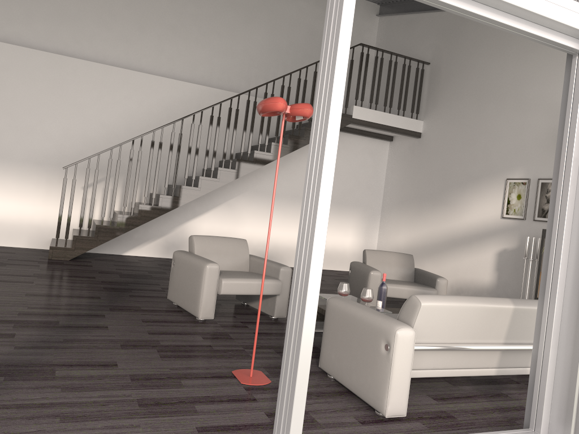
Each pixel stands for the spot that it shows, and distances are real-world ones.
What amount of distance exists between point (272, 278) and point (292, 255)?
15.0ft

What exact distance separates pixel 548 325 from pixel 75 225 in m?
7.02

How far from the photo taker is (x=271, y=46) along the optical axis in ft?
33.3

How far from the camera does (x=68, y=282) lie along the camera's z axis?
5455 mm

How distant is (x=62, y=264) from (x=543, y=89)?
22.7 feet

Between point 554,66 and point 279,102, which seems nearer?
point 279,102

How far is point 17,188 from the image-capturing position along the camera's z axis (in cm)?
754

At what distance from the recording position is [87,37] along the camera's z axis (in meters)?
8.77

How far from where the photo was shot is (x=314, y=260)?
203cm

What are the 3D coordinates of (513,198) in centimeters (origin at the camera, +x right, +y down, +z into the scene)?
(320, 1, 717)

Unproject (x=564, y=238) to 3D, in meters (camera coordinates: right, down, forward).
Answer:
(1.49, 0.22, 2.72)

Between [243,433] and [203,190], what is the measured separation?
5.49 m

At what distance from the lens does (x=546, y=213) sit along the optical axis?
6640 millimetres

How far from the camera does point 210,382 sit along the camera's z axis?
3.06 metres

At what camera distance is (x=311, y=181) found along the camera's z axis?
2.10m

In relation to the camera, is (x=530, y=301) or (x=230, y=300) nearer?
(x=530, y=301)

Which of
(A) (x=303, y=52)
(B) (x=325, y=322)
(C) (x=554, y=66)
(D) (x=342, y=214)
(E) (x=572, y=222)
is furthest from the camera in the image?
(A) (x=303, y=52)

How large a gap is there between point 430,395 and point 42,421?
2.32 m

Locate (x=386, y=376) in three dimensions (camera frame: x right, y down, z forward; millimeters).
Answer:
(543, 1002, 2804)

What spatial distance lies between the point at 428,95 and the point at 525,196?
3020 millimetres

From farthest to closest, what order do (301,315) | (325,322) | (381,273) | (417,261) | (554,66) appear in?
(417,261) → (554,66) → (381,273) → (325,322) → (301,315)

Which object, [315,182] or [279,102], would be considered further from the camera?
[279,102]

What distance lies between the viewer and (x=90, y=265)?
6774 millimetres
